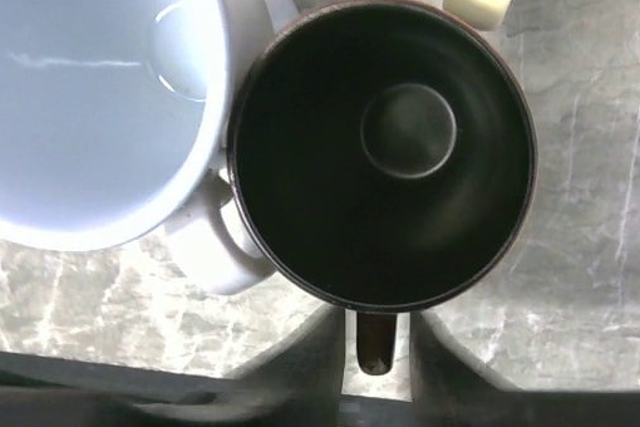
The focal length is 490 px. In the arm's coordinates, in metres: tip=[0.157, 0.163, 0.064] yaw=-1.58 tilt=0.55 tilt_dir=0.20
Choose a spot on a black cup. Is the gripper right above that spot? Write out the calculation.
Black cup: at (382, 155)
Spot straight below the gripper: (375, 311)
Gap right in the image ≈ -0.005 m
Gap up in the image ≈ 0.040 m
Image right, in the arm's axes = (cos(yaw), sin(yaw)) = (cos(-1.58), sin(-1.58)) = (-0.009, -1.000)
Image up, in the arm's axes = (-sin(yaw), cos(yaw)) = (1.000, -0.009)
Move = gap right · image right + gap up · image up = -0.005 · (-0.009, -1.000) + 0.040 · (1.000, -0.009) = (0.040, 0.005) m
Goal = tip + move = (0.157, 0.163) + (0.040, 0.005) = (0.197, 0.168) m
Distance to move = √(0.040² + 0.005²) = 0.040 m
Lined up (within 0.02 m)? 0.040 ≥ 0.02, so no
